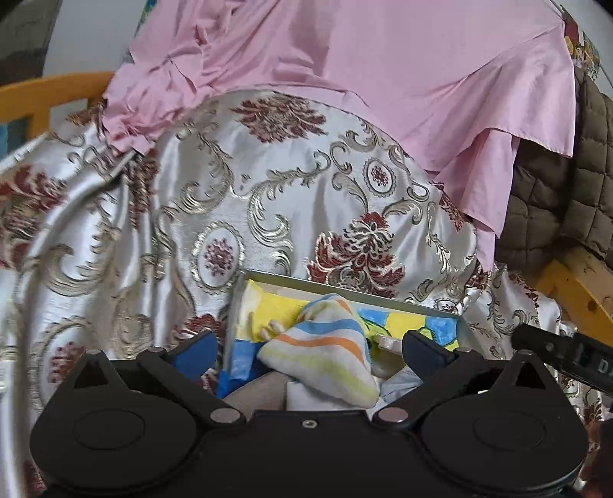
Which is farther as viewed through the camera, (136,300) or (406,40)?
(406,40)

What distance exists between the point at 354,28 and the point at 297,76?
229 mm

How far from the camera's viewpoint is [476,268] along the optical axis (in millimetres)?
561

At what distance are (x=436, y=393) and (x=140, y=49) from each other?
94.4 centimetres

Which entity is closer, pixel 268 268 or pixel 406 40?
pixel 268 268

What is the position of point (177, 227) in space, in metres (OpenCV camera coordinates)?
(-0.154, -0.044, 0.305)

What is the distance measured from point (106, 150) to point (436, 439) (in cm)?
49.5

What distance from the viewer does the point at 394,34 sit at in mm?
600

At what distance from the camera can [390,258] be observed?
428mm

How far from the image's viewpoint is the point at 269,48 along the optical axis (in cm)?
62.1

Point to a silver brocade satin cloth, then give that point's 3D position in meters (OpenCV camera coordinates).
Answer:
(267, 214), at (-0.054, -0.065, 0.357)

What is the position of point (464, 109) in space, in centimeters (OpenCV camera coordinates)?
(45.5, -46.0, 66.7)

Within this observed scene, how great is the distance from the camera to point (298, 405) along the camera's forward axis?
0.640ft

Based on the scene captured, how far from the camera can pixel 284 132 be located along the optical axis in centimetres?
41.4

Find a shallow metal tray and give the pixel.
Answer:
[345,290]

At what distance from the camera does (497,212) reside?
0.555 m

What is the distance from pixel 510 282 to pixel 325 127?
50.5 centimetres

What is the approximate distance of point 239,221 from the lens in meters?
0.338

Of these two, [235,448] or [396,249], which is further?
[396,249]
